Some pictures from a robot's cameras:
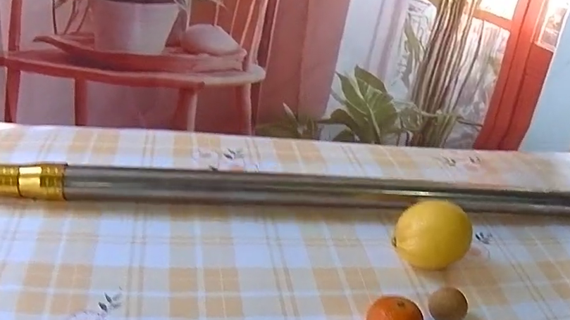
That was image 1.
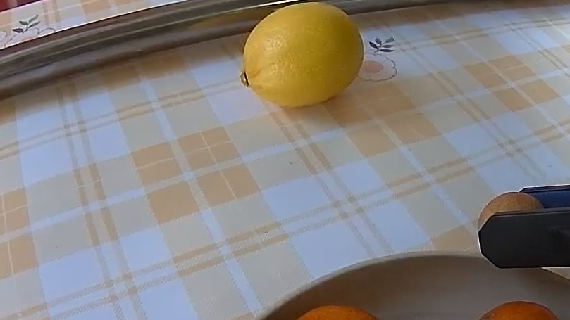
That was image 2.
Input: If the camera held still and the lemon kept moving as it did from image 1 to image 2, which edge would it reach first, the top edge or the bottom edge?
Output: the top edge
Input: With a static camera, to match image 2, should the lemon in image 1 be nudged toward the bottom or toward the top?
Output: toward the top
